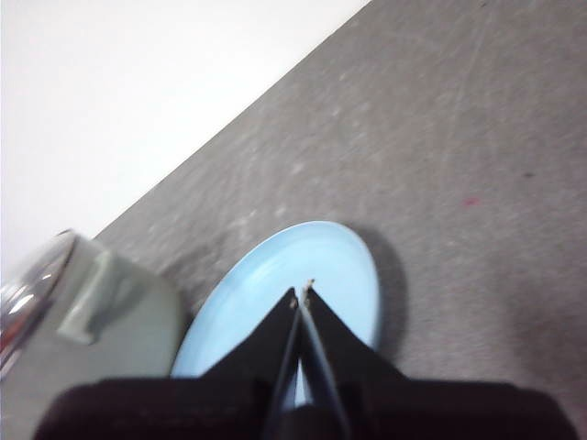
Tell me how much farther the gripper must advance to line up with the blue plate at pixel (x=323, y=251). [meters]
0.188 meters
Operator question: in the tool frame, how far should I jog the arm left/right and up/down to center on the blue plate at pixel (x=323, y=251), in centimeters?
1.9 centimeters right, then 7.4 centimeters down
